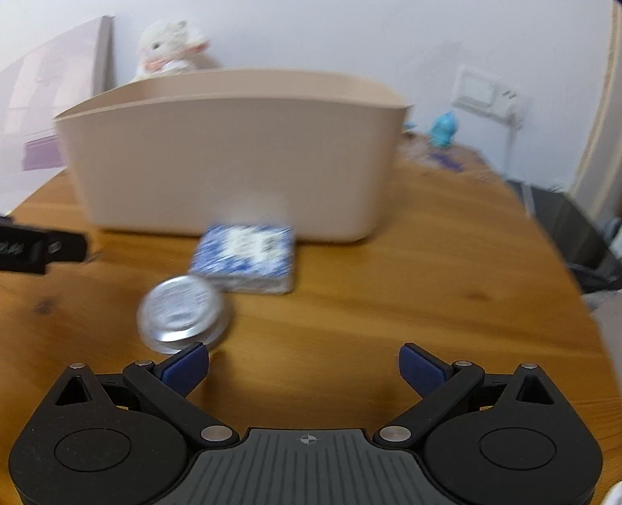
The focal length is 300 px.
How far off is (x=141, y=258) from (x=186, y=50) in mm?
455

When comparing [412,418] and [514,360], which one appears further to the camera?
[514,360]

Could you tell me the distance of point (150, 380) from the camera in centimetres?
7.3

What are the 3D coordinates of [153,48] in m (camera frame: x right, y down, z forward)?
(-0.289, -0.390, 0.417)

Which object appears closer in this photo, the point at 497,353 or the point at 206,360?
the point at 206,360

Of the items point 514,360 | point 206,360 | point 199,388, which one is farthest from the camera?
point 514,360

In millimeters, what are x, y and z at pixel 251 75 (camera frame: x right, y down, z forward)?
(-69, -211, 313)

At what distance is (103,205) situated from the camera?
209 mm

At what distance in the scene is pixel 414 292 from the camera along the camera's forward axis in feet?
0.700

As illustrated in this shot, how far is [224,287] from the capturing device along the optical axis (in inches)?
7.66

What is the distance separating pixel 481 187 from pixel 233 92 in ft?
1.183

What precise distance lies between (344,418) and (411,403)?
0.039 meters

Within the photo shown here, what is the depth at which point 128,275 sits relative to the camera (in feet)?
0.660

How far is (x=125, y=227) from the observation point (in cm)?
22.7

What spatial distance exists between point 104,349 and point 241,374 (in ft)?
0.299

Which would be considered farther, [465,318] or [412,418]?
[465,318]

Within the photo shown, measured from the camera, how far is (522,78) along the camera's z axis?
44.3cm

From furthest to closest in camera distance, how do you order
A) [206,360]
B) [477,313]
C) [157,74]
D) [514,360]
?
[157,74] > [477,313] > [514,360] > [206,360]

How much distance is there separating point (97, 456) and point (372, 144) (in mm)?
195

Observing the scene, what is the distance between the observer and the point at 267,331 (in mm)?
177

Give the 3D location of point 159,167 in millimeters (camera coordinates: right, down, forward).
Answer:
(-102, -59, 184)

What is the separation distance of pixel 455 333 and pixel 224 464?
7.17 inches

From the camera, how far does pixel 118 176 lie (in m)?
0.188
